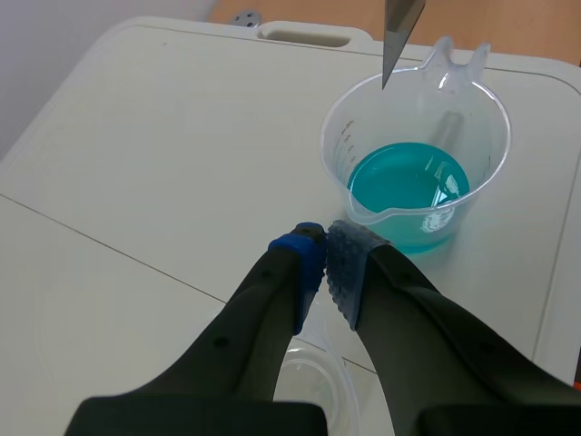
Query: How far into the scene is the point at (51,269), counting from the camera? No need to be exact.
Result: 33 centimetres.
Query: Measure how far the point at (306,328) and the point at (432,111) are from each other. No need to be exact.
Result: 17 centimetres.
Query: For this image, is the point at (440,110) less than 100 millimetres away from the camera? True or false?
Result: False.
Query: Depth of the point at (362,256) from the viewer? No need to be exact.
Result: 10 centimetres.
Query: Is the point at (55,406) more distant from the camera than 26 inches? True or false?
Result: False.
